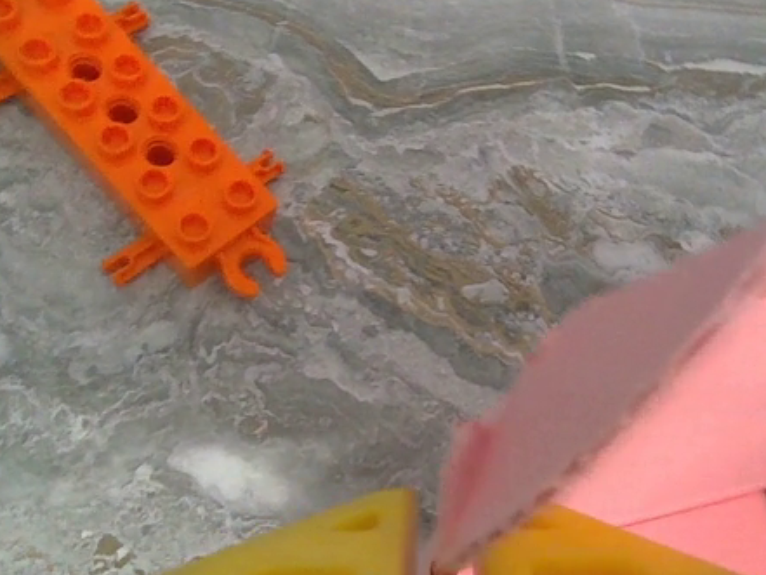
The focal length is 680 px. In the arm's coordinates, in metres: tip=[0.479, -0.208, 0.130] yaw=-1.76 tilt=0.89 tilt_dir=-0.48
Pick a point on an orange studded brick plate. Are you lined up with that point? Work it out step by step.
Orange studded brick plate: at (122, 127)
Going straight down, the gripper lands at: (310, 538)
Gap right in the picture: about -0.062 m
Gap up in the picture: about 0.102 m
Picture right, in the arm's axes = (cos(yaw), sin(yaw)) = (cos(-1.76), sin(-1.76)) = (-0.188, -0.982)
Picture up, in the arm's axes = (-sin(yaw), cos(yaw)) = (0.982, -0.188)
Move = gap right * picture right + gap up * picture up = -0.062 * (-0.188, -0.982) + 0.102 * (0.982, -0.188) = (0.112, 0.042) m
New position = tip + move = (0.479, -0.208) + (0.112, 0.042) = (0.591, -0.166) m
Length of the move = sqrt(0.112^2 + 0.042^2) = 0.120 m
Lined up (within 0.02 m)? 0.120 >= 0.02, so no
